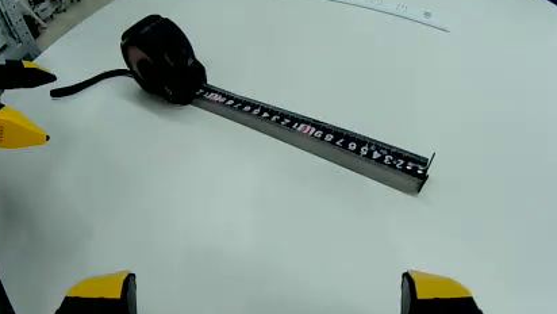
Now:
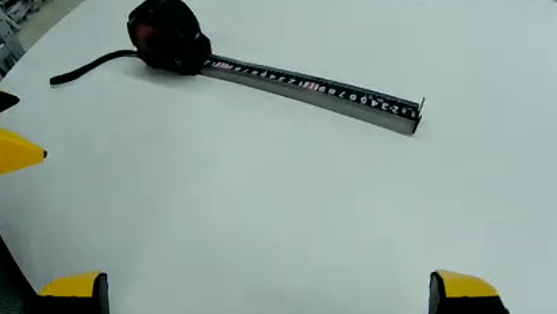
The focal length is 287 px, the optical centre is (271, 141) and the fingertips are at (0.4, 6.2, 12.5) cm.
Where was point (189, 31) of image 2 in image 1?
[180, 58]
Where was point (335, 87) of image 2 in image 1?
[334, 132]
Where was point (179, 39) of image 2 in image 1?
[168, 67]
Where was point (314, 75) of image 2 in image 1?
[311, 116]
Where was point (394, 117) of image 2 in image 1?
[397, 173]
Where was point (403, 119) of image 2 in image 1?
[407, 176]
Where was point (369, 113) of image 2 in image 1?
[370, 166]
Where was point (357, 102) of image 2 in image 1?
[357, 152]
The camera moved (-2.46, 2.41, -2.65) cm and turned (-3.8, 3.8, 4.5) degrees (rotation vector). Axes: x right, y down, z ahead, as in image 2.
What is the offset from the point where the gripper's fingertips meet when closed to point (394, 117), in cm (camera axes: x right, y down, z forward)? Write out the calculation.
Match in image 1: (397, 173)
Lens distortion: too large to triangulate
Depth by eye ≈ 22.8 cm
Right of the camera ≈ 10.4 cm
Down from the camera ≈ -2.1 cm
Offset = (right, down, depth) - fingertips = (10.4, -2.1, 22.8) - (0.4, 6.2, 12.5) = (10.0, -8.3, 10.3) cm
If I closed now, would that point be between the fingertips? no
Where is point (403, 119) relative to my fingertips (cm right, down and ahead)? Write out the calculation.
Match in image 1: (407, 176)
Lens distortion: too large to triangulate
Depth by eye ≈ 22.6 cm
Right of the camera ≈ 11.2 cm
Down from the camera ≈ -1.9 cm
Offset = (right, down, depth) - fingertips = (11.2, -1.9, 22.6) - (0.4, 6.2, 12.5) = (10.8, -8.1, 10.1) cm
If I closed now, would that point be between the fingertips? no
